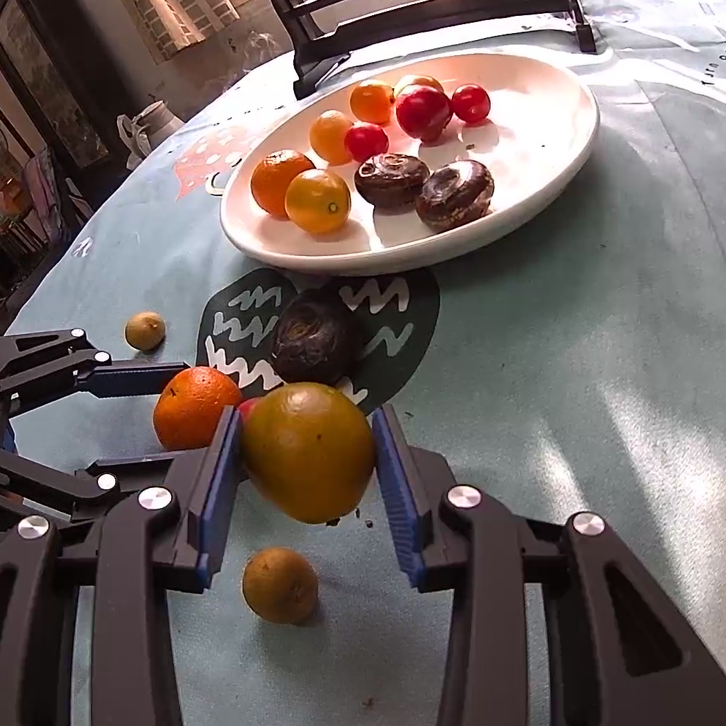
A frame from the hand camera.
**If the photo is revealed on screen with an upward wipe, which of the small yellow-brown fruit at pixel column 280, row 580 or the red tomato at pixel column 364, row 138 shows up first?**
the small yellow-brown fruit

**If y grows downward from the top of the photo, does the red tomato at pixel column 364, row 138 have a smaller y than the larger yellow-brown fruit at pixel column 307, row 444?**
yes

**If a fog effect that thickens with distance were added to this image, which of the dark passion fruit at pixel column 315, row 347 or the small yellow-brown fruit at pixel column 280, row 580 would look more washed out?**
the dark passion fruit

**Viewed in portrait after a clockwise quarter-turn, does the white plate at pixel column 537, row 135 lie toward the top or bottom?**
bottom

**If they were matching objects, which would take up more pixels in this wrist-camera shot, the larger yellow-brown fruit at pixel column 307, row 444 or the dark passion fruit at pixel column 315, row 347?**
the larger yellow-brown fruit

